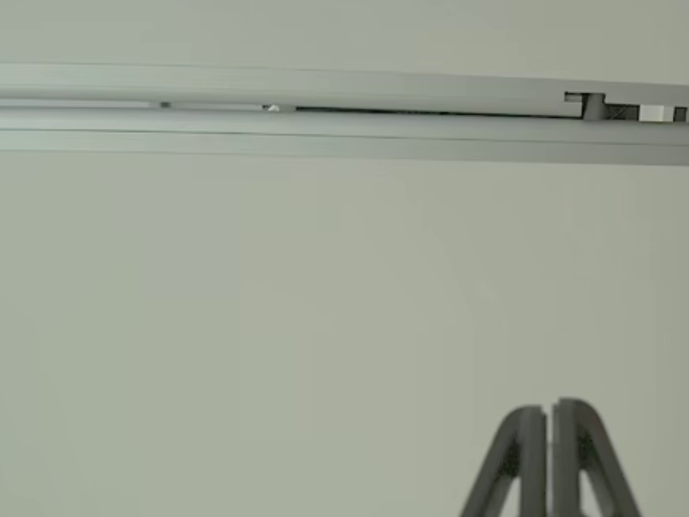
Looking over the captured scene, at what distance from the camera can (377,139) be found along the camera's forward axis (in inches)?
27.82

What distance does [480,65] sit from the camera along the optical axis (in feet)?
2.20

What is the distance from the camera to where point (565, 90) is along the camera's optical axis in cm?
66.4

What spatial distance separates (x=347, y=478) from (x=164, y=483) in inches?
7.70

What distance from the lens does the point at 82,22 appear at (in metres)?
0.73

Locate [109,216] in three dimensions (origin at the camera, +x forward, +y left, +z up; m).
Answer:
(0.783, 0.204, 0.034)

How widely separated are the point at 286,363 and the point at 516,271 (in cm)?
24.8

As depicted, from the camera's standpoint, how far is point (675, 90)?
637mm

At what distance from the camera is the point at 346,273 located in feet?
2.49

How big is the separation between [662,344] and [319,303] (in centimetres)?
33.5

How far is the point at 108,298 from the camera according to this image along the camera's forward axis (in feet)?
2.67

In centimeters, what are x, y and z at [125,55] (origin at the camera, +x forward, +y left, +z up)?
(73.1, 17.4, 16.4)

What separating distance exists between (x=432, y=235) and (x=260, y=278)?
0.17 m

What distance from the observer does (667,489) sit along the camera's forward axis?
2.500 feet

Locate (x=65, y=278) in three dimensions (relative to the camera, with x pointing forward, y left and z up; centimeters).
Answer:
(81.4, 25.3, -2.2)

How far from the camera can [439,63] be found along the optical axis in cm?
67.8

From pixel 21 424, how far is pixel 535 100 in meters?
0.62

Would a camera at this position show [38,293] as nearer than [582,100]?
No

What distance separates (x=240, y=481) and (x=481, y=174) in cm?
42.7
